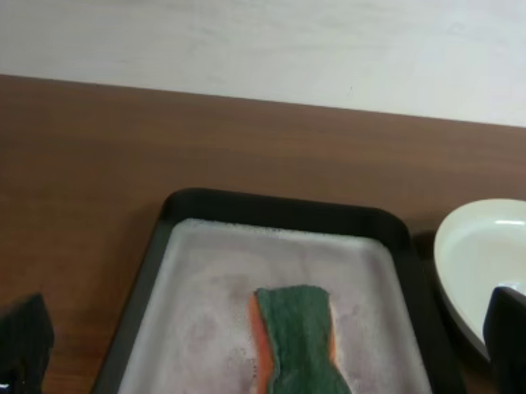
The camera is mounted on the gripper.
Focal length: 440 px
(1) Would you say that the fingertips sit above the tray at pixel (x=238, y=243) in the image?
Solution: no
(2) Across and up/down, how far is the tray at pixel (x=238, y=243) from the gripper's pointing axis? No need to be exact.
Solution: left 26 mm and down 138 mm
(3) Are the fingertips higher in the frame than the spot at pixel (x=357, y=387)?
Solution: yes
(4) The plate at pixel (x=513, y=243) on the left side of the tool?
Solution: no
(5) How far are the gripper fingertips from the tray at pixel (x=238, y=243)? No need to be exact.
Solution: about 251 mm
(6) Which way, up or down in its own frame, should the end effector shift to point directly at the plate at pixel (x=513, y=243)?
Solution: down
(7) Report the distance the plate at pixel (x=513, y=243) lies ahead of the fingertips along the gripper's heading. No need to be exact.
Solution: about 237 mm
